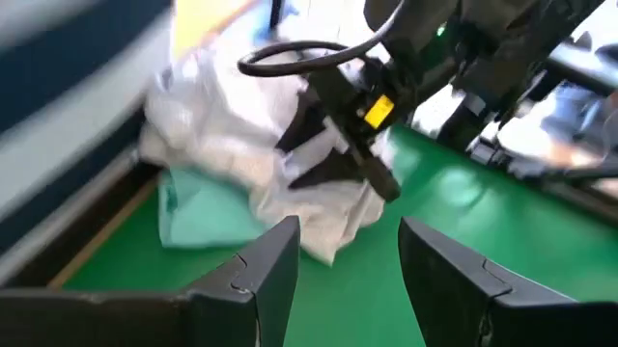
Query: Does the mint-teal garment near (207, 220) surpass 0.18 metres in width?
Result: Nope.
